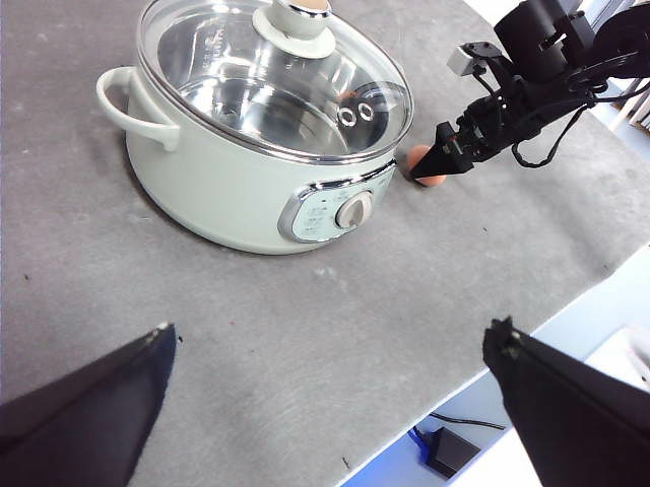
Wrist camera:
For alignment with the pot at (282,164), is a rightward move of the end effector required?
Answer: no
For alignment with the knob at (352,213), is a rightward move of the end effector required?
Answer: yes
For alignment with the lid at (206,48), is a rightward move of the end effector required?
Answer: no
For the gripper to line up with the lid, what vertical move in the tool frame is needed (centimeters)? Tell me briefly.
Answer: Estimate: 9.2 cm up.
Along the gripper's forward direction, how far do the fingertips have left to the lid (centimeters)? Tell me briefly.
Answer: Estimated 35.9 cm.
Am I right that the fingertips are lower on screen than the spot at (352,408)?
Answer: No.
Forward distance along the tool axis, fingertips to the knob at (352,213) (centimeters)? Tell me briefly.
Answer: 26.6 cm or so.
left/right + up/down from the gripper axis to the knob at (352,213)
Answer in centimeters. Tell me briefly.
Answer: You'd move 1.8 cm right and 4.3 cm down.
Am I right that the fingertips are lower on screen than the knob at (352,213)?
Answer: Yes.
